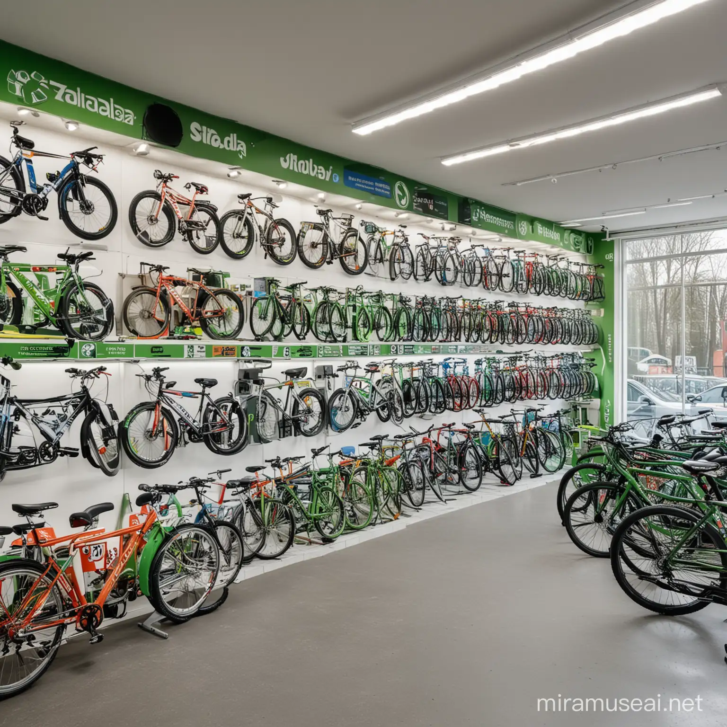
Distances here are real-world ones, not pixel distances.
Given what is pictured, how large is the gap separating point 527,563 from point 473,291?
502 cm

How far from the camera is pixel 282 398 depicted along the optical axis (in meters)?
6.41

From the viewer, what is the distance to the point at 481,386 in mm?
9062

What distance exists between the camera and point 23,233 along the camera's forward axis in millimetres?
4406

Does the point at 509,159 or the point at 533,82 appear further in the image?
the point at 509,159

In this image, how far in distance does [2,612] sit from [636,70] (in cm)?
579

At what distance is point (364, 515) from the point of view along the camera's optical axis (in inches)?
259

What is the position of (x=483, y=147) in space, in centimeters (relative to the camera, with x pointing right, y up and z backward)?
(133, 241, -646)

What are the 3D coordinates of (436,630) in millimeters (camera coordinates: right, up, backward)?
(507, -1862, -4055)

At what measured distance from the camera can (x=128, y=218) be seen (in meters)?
5.08

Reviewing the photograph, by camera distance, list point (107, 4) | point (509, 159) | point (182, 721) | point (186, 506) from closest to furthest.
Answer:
point (182, 721)
point (107, 4)
point (186, 506)
point (509, 159)

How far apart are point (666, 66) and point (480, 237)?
5144 mm

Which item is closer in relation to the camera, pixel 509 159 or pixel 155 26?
pixel 155 26

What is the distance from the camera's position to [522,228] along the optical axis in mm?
9977

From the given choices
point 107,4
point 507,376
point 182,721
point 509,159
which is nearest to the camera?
point 182,721

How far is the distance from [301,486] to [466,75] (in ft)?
13.5

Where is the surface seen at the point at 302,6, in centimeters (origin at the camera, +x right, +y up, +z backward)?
(-39, 229, -372)

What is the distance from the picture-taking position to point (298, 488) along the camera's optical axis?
19.8 ft

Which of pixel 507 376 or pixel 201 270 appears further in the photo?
pixel 507 376

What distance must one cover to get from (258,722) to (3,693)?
1.52 m

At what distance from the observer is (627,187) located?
8133mm

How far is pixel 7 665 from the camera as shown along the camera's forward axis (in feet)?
12.1

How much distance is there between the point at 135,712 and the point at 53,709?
480 mm
